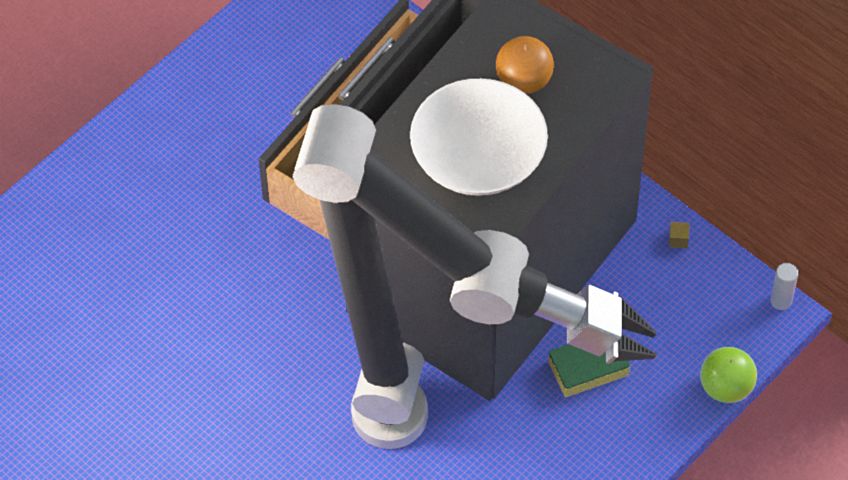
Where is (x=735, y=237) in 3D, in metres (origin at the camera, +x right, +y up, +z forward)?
(0.570, 0.005, 5.032)

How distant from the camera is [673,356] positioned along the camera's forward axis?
4.160 meters

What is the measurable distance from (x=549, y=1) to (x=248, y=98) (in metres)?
0.762

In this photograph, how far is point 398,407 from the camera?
3977 millimetres

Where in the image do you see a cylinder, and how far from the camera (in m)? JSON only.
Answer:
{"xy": [784, 286], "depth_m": 4.139}

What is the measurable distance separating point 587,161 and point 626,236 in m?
0.398

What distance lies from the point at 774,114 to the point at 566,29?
77.5cm

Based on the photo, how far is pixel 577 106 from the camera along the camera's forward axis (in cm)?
391.1

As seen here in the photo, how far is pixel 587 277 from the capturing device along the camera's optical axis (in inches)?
165.98

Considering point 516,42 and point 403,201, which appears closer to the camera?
point 403,201

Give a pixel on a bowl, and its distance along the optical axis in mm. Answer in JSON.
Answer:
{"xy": [478, 136], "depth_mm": 3881}

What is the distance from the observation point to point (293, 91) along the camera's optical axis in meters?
4.419

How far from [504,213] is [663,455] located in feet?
1.640

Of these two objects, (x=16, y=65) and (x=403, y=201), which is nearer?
(x=403, y=201)

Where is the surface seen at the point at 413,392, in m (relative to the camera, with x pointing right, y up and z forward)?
(-0.015, -0.222, 3.998)

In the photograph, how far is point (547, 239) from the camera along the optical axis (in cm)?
392.8

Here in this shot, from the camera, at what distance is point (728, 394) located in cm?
406.7

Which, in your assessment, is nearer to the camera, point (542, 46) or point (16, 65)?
point (542, 46)

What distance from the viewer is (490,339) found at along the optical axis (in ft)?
13.003
